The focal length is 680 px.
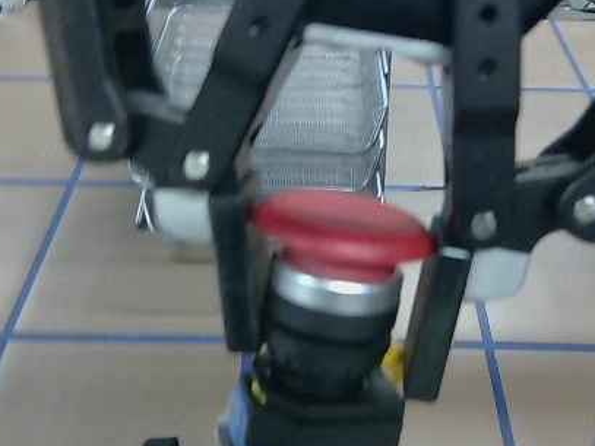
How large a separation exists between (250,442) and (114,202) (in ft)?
1.95

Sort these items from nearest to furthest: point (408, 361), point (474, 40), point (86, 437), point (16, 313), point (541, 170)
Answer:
point (474, 40) → point (541, 170) → point (408, 361) → point (86, 437) → point (16, 313)

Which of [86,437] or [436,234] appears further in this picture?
[86,437]

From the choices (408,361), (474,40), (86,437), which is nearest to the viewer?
(474,40)

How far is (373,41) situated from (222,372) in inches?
19.87

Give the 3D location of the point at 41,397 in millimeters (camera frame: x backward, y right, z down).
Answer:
(-597, -216, 147)

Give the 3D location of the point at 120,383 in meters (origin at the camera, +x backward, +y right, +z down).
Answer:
(-0.604, -0.152, 0.138)

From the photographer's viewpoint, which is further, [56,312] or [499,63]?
[56,312]

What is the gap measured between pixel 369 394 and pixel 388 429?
0.42 inches

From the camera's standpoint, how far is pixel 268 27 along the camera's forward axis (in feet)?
0.43

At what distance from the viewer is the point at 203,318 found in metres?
0.65

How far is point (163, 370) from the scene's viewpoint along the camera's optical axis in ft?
2.00

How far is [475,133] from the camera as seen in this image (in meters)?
0.14

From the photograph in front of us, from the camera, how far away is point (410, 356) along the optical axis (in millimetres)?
173

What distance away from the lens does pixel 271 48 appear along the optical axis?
13.3 centimetres

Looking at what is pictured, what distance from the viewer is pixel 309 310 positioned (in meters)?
0.16

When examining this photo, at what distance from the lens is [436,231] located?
0.519 ft

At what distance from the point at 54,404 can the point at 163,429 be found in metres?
0.10

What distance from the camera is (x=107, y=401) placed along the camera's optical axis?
1.942 feet

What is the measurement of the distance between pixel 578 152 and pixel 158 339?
1.745 feet

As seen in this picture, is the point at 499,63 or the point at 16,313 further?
the point at 16,313

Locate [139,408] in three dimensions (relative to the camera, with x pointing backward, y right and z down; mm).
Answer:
(-586, -132, 155)

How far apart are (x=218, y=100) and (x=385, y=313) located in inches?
2.62
